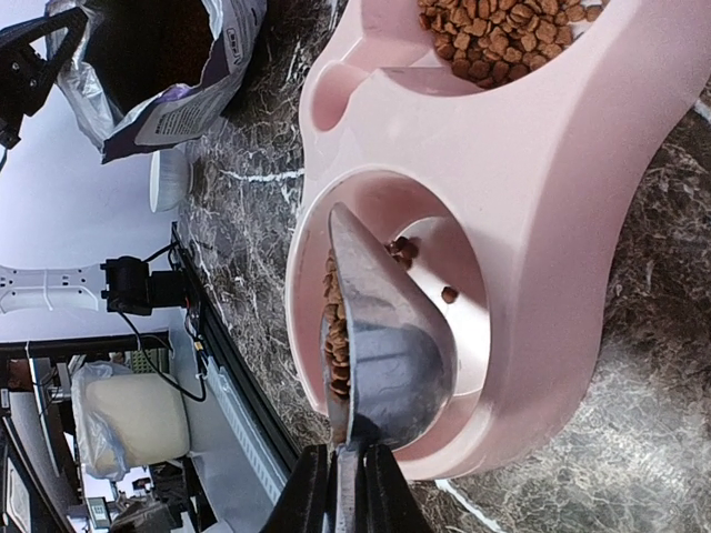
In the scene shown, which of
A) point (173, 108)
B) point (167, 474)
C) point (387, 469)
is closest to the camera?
point (387, 469)

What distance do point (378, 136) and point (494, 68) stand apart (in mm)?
57

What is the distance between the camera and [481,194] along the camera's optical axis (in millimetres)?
105

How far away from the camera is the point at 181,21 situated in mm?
365

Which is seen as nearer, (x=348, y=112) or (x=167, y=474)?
(x=348, y=112)

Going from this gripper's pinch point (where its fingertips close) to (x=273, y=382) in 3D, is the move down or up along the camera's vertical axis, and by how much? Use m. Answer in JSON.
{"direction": "down", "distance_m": 0.059}

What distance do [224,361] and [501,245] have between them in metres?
0.451

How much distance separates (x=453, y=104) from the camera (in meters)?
0.111

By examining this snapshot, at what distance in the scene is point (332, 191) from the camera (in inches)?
6.68

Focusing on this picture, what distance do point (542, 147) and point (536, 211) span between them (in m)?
0.017

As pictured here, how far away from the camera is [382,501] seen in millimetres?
62

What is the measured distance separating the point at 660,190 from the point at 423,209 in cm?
10.9

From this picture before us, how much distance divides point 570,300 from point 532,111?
0.193ft

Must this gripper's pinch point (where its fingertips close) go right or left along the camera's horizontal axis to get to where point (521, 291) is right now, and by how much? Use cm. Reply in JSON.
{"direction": "right", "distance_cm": 4.8}

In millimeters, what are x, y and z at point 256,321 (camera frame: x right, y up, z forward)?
(-91, -56, 380)

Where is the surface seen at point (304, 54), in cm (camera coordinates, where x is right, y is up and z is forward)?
(-3.4, 17.8, 28.5)

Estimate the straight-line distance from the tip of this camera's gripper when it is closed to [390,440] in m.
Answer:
0.013

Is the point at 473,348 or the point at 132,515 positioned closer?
the point at 473,348

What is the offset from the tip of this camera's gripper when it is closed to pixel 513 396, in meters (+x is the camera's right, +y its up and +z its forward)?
(0.052, 0.012, 0.011)

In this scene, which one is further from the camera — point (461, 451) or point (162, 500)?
point (162, 500)

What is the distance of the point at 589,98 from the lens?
7.8 centimetres

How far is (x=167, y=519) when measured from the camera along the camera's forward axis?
211.4 cm

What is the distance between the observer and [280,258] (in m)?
0.328

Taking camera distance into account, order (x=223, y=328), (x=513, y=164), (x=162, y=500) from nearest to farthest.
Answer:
(x=513, y=164), (x=223, y=328), (x=162, y=500)

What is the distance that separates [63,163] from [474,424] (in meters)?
0.787

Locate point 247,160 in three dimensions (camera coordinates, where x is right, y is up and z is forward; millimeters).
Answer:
(-105, 114, 388)

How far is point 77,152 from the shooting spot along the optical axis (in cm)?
58.4
